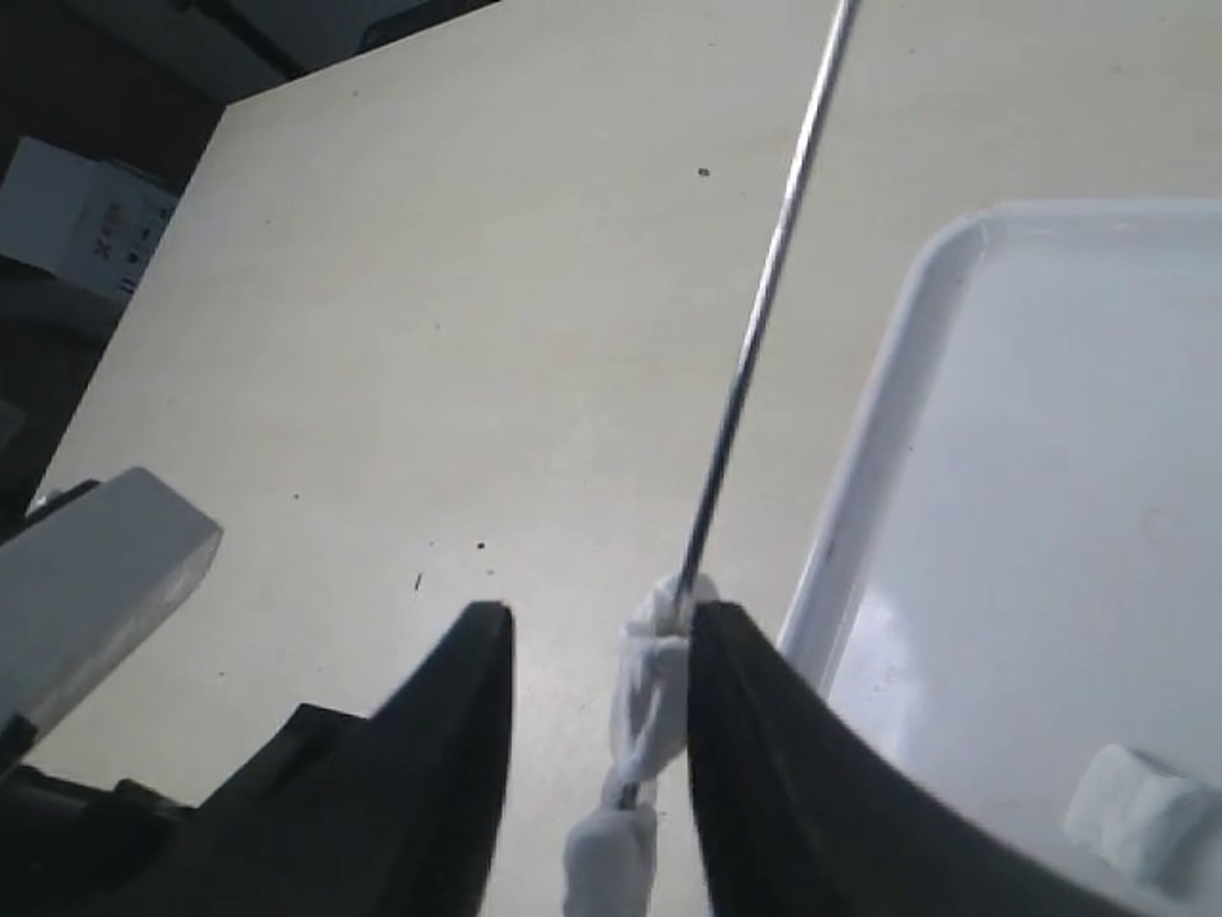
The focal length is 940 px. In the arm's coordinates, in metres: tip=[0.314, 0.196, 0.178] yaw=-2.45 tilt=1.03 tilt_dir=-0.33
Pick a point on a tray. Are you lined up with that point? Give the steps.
Tray: pixel (1007, 612)
Where the gripper would land if lowered vertically: (1069, 796)
Offset right in the image ~ -0.008 m
Offset up in the image ~ 0.052 m
Image right, in the arm's axes = (cos(yaw), sin(yaw)) = (cos(-2.45), sin(-2.45)) = (-0.770, -0.638)
Image up, in the arm's axes = (-sin(yaw), cos(yaw)) = (0.638, -0.770)
Move = offset right * image right + offset up * image up = -0.008 * (-0.770, -0.638) + 0.052 * (0.638, -0.770) = (0.039, -0.035) m
New position = tip + move = (0.314, 0.196) + (0.039, -0.035) = (0.353, 0.161) m
Distance to move = sqrt(0.039**2 + (-0.035)**2) = 0.052 m
Lined up (within 0.02 m)? 0.052 >= 0.02, so no
